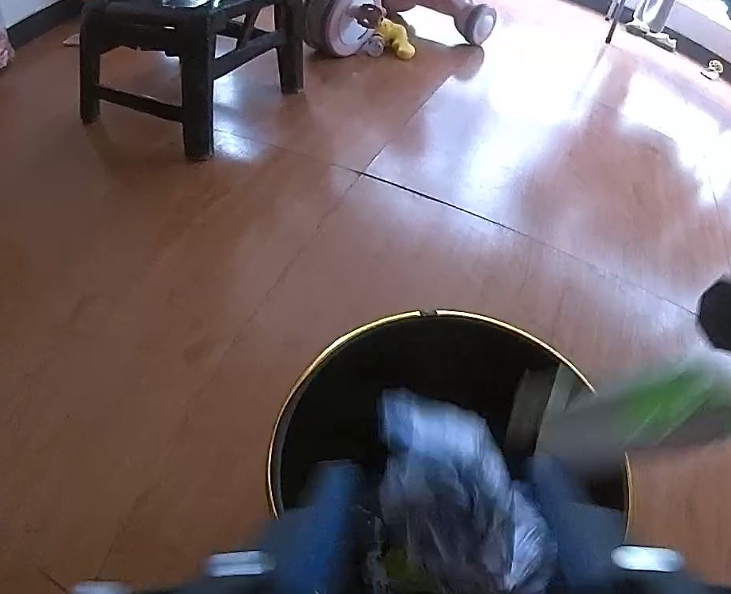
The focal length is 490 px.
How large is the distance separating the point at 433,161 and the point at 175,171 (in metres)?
0.50

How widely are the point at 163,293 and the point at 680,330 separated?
0.85 metres

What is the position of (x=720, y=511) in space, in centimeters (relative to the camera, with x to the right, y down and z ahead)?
(50.6, 30.3, 51.0)

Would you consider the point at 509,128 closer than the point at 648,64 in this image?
Yes

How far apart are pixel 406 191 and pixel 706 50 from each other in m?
2.56

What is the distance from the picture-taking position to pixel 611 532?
0.07m

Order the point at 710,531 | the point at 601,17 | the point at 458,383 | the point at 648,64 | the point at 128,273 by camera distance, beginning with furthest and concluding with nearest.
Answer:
1. the point at 601,17
2. the point at 648,64
3. the point at 128,273
4. the point at 710,531
5. the point at 458,383

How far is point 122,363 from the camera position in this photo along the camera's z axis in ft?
1.92

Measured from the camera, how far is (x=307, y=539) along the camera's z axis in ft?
0.27

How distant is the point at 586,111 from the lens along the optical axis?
1239 mm

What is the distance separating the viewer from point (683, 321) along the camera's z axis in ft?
2.44

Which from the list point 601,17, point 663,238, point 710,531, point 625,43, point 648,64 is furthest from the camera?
point 601,17

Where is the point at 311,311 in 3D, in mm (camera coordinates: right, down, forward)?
(-74, 19, 666)

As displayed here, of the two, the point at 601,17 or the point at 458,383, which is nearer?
the point at 458,383

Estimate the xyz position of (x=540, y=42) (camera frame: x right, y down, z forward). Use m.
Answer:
(0.629, -1.007, 1.607)

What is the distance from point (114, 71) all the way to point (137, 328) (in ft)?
3.08

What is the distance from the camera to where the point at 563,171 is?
98.9 centimetres

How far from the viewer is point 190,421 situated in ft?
1.79

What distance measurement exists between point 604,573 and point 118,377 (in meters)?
0.63

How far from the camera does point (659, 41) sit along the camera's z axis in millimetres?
2075

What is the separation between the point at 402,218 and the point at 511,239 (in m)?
0.19

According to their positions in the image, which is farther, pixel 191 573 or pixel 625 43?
pixel 625 43

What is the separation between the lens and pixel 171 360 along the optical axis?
595mm
